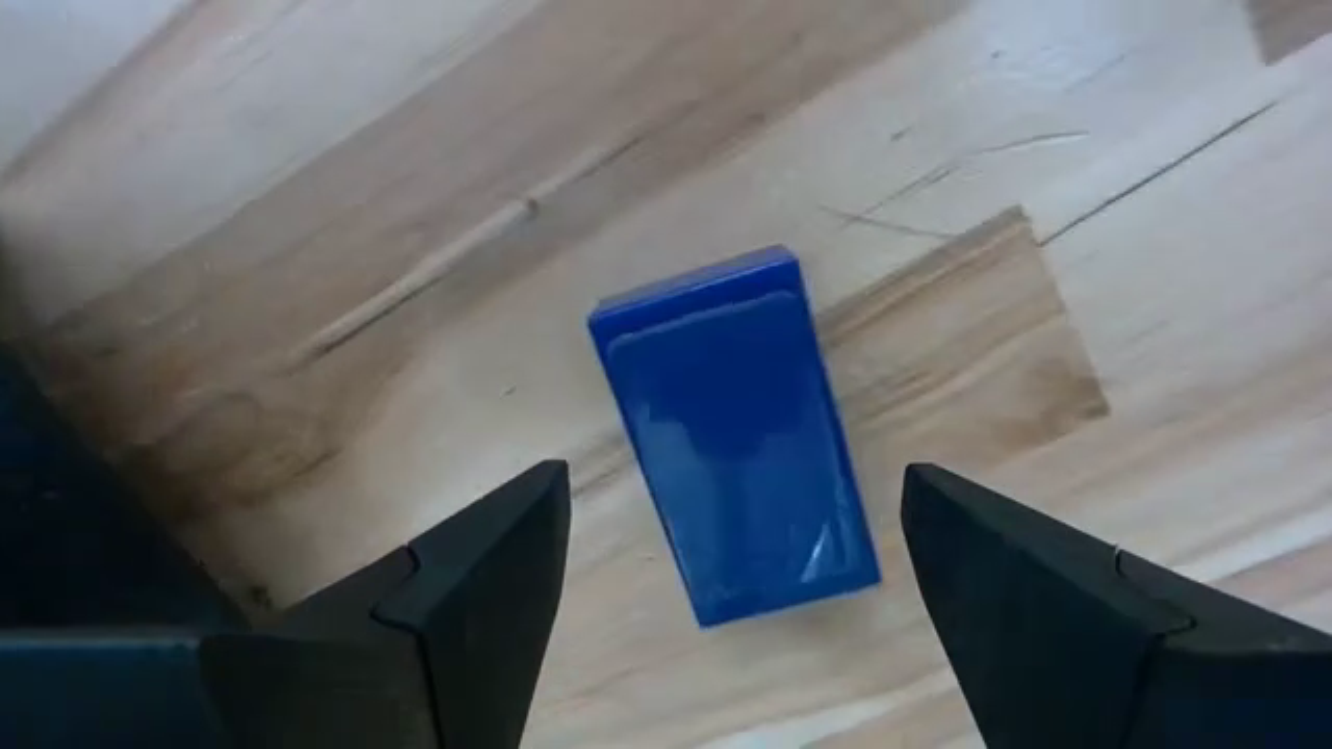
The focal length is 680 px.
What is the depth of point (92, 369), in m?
0.134
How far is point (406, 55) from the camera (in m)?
0.111
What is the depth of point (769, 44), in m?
0.108
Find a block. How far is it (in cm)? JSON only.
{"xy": [704, 340], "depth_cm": 10.8}
